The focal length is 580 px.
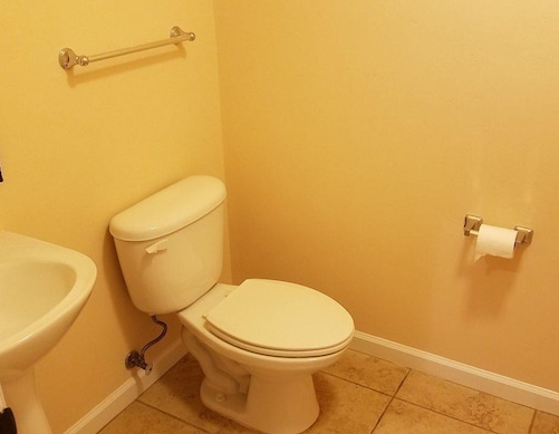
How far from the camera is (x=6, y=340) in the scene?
1107mm

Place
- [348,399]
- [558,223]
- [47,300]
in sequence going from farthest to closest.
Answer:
1. [348,399]
2. [558,223]
3. [47,300]

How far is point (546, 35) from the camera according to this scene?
62.8 inches

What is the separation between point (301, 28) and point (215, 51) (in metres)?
0.36

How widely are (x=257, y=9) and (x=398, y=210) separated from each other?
85cm

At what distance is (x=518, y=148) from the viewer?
1.75 m

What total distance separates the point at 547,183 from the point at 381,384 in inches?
36.7

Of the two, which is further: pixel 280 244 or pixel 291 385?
pixel 280 244

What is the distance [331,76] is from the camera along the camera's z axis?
6.41ft

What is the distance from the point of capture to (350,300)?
2.28m

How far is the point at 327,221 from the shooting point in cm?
218

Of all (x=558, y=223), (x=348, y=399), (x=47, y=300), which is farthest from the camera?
(x=348, y=399)

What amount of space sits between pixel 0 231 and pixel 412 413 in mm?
1444

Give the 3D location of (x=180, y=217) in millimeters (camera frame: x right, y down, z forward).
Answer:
(-307, 0, 1801)

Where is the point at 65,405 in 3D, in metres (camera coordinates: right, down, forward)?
(-0.67, 0.59, 1.83)

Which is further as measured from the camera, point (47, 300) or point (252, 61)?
point (252, 61)

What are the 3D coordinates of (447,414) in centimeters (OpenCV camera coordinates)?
(58, 68, 203)

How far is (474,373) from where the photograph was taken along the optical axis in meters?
2.11

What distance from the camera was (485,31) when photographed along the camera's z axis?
1667 mm

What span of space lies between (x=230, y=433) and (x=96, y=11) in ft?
4.59

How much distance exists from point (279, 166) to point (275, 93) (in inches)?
10.9

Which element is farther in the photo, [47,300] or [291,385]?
[291,385]

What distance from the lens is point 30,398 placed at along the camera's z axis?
4.52 ft
